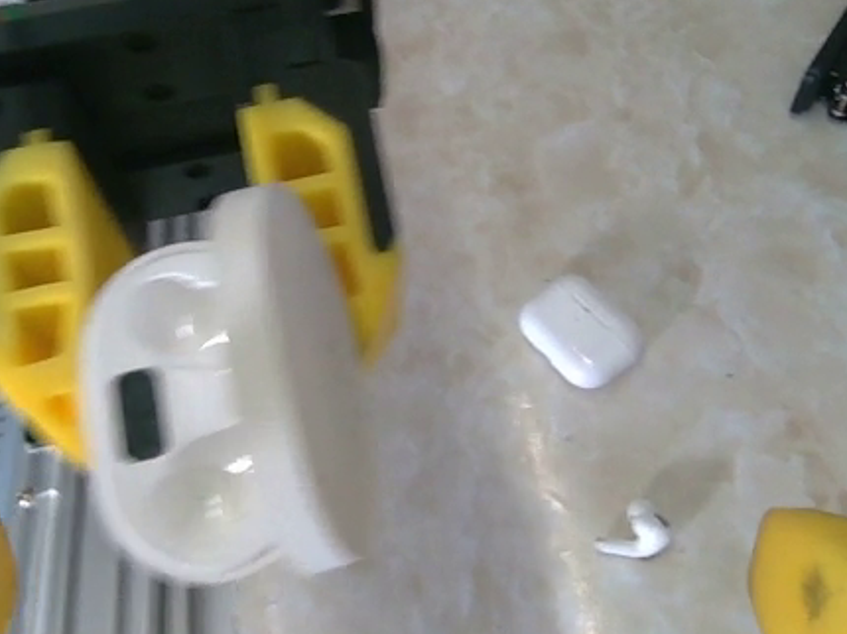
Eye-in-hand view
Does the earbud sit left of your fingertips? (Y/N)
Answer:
N
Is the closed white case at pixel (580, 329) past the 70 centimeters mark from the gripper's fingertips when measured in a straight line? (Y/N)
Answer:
N
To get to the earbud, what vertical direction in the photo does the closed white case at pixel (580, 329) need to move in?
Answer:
down
